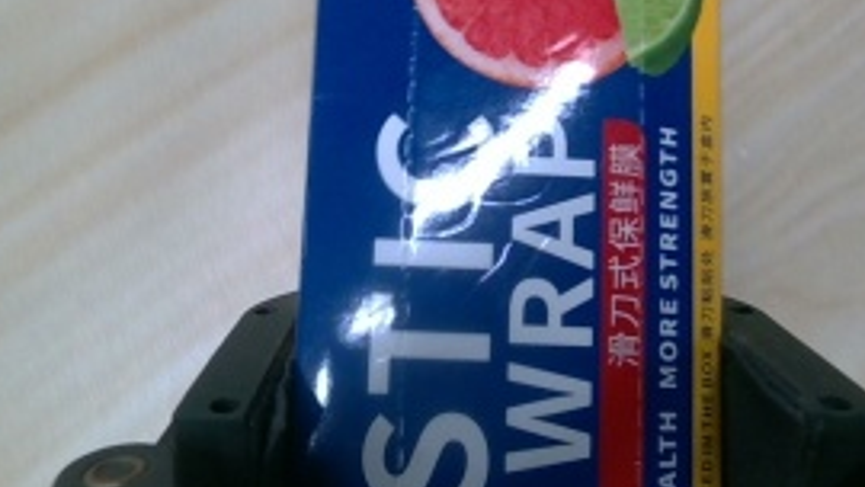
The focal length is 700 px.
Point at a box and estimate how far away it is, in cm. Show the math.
Pixel: (501, 203)
Opposite edges: (299, 296), (722, 300)
Apparent size = √((722 - 299)² + (300 - 296)²) = 423 px
Actual size ≈ 5.3 cm
Depth = focal length · actual size / apparent size = 700 · 5.3 / 423 = 8.8 cm
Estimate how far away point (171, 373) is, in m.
0.127
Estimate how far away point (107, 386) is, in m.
0.126
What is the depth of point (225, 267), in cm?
13.0
